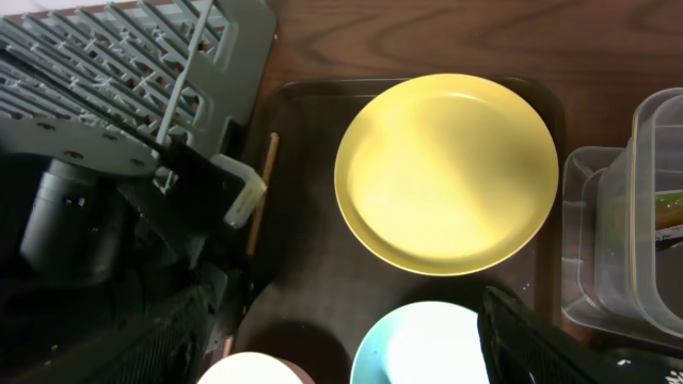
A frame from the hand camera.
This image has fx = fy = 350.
Which way is the light blue bowl at 421,347, left or right of the gripper jaws?
right
How far are the fingers' ends from the yellow plate at 446,171? In centimeters, please.
24 cm
From the gripper's perspective, how far above or below its aim is the light blue bowl at 421,347? In centimeters, please.
down 16 cm
Distance of the light blue bowl at 421,347 from the lens? In centimeters, please.
27 cm
